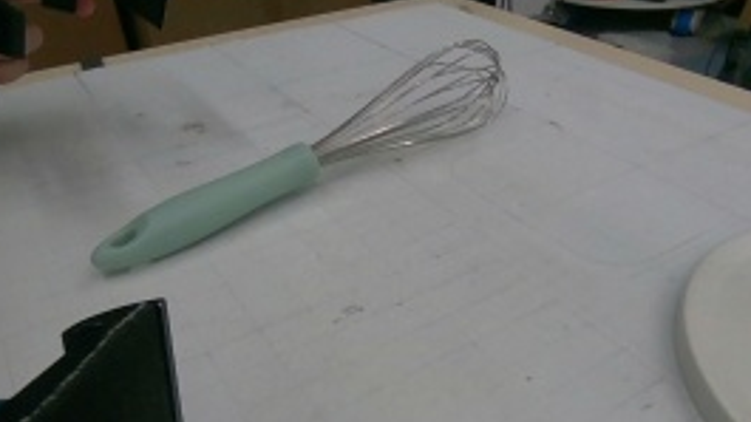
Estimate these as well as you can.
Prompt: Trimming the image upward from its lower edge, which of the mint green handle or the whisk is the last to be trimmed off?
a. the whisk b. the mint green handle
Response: a

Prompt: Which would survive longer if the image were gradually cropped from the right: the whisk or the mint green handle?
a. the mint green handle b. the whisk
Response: a

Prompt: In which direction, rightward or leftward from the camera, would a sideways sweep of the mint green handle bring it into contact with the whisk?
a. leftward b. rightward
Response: b

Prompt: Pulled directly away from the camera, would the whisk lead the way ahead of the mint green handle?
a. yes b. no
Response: a

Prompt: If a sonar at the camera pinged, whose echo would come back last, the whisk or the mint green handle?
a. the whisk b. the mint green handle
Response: a

